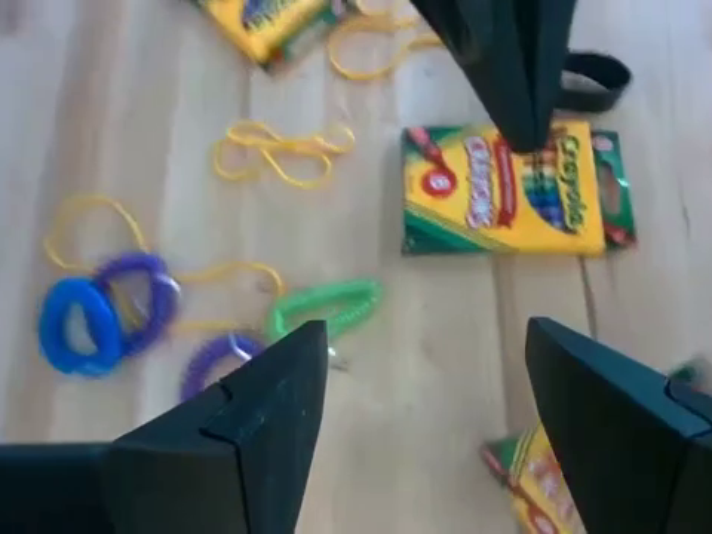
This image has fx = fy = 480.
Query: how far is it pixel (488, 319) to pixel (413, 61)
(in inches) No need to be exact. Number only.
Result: 6
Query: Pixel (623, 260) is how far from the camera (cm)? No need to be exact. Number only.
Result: 23
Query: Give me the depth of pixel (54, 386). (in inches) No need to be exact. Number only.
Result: 10
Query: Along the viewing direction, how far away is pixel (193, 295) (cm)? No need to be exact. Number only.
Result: 26
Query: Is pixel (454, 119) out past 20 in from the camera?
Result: nope
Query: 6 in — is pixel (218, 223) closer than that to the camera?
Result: nope
